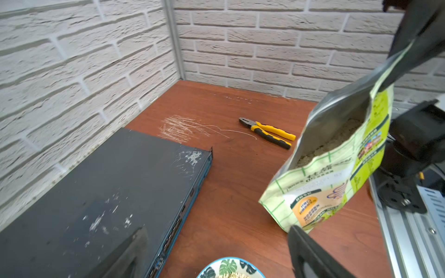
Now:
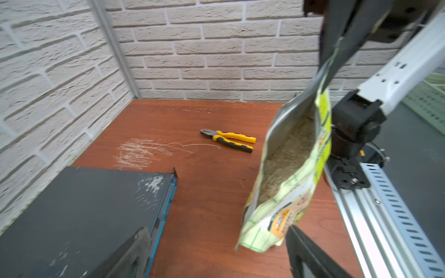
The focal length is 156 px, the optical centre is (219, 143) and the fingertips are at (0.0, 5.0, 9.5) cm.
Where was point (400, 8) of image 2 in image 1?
out of view
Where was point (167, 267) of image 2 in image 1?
[195, 232]
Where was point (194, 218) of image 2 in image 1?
[224, 197]
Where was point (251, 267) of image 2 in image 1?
[273, 255]
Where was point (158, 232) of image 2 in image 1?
[191, 200]
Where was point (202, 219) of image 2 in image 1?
[232, 200]
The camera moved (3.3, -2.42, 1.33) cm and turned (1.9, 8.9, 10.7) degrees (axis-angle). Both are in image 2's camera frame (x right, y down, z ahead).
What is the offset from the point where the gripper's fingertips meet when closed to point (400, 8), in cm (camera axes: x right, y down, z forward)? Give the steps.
Match in image 1: out of view, so can't triangulate
Estimated depth ~ 14.2 cm
Right of the camera ~ 16.4 cm
Down from the camera ~ -11.5 cm
From the fingertips = (right, down, depth) - fingertips = (16.4, -11.5, 14.2) - (0.0, 5.0, 9.5) = (16.4, -16.5, 4.7) cm
Would closing now pinch that exact spot? no
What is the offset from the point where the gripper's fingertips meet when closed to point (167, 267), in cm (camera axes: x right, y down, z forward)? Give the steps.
Match in image 1: (195, 232)
Lens distortion: small
Corrected for the turn = (195, 232) rotated by (-1.9, -8.9, -10.7) degrees = (187, 247)
Disparity in x = 187 - 167 = 20 px
Pixels from centre = 187 - 219 = -32 px
Depth = (focal length * move right - pixels from centre * move ahead) / disparity = (156 * 3.3 - (-32) * 1.33) / 20 = (514.8 - (-42.56)) / 20 = 557.36 / 20 = 27.9 cm
Right of the camera ~ -9.3 cm
Down from the camera ~ 20.9 cm
From the fingertips = (right, down, depth) - fingertips = (-9.3, 20.9, 27.9) - (0.0, 5.0, 9.5) = (-9.3, 15.9, 18.4) cm
Would closing now pinch that exact spot? no
